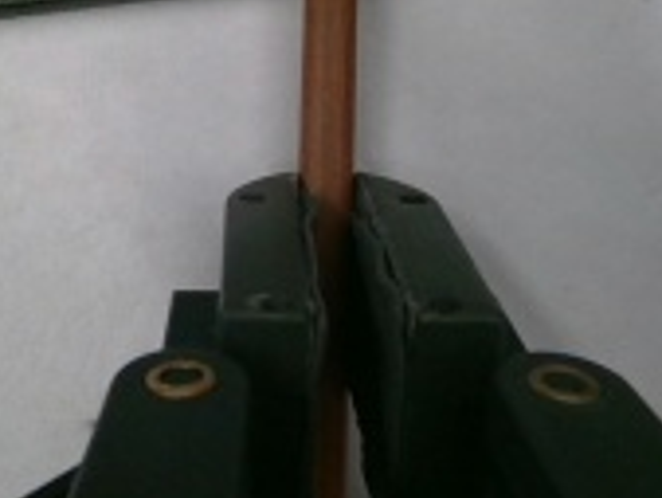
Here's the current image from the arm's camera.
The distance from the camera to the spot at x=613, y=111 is 11.4 centimetres.
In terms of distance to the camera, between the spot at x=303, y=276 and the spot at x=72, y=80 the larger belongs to the spot at x=72, y=80.
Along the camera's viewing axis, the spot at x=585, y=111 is 11.4 centimetres out.
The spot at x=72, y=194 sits 10.6 centimetres from the camera.
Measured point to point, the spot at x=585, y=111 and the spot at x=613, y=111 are 0.4 centimetres apart.
